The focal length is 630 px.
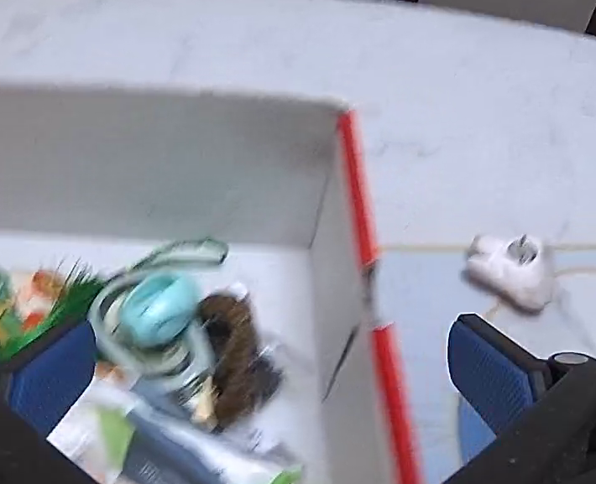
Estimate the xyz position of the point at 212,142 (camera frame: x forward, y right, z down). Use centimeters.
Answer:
(30.6, -4.2, -4.9)

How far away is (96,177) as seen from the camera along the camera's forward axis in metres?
0.319

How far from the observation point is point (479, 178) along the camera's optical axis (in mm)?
444

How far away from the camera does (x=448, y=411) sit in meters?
0.322

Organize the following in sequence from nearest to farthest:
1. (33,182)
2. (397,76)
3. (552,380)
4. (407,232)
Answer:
(552,380) < (33,182) < (407,232) < (397,76)

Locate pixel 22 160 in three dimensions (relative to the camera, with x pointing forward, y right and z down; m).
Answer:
(0.307, -0.145, -0.041)

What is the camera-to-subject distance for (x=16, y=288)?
27.9 centimetres

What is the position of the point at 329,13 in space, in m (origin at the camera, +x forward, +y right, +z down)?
(0.557, 0.030, -0.212)

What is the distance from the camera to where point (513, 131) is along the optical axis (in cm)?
48.6

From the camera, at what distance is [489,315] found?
36.7 centimetres

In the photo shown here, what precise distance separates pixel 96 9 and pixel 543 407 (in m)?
0.527

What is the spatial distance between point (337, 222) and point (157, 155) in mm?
97

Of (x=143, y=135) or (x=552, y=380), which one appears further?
(x=143, y=135)

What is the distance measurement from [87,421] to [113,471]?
24 mm

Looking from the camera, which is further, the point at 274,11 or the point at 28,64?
the point at 274,11

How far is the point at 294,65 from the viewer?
0.495m

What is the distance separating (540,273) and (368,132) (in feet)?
0.551

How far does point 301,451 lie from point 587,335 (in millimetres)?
198

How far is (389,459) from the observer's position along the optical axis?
199 millimetres

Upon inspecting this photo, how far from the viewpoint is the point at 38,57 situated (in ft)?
1.496

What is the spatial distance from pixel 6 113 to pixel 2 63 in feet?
0.661

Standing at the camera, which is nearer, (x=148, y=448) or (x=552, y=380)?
(x=552, y=380)

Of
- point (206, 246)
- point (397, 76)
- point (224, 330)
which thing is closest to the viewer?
point (224, 330)
